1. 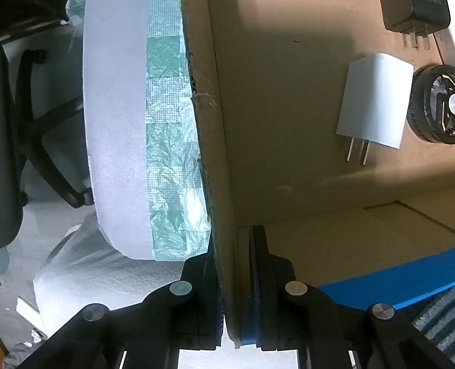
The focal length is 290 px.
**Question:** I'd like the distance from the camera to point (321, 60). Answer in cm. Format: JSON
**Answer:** {"value_cm": 16.6}

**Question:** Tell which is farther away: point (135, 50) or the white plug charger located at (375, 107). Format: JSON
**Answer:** {"value": "point (135, 50)"}

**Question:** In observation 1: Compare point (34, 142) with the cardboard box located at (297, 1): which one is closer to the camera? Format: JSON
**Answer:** {"value": "cardboard box located at (297, 1)"}

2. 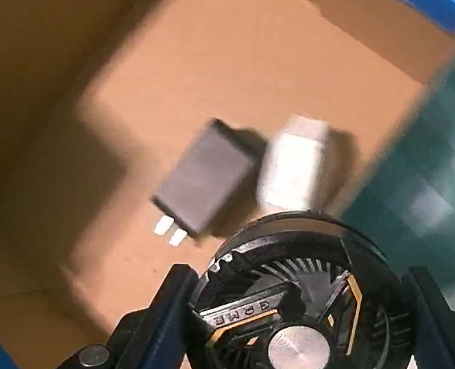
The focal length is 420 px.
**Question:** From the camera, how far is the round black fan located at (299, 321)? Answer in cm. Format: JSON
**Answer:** {"value_cm": 10.0}

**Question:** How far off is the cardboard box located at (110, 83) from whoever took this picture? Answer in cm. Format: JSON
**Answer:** {"value_cm": 30.3}

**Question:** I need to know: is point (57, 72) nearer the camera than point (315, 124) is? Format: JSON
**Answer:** {"value": false}

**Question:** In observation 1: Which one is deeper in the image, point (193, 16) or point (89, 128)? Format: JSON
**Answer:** {"value": "point (89, 128)"}

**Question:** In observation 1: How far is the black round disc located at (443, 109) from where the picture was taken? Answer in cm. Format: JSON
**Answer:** {"value_cm": 14.5}

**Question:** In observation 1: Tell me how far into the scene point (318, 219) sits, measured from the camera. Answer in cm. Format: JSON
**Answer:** {"value_cm": 17.9}

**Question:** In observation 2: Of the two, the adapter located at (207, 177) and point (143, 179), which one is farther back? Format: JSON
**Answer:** {"value": "point (143, 179)"}

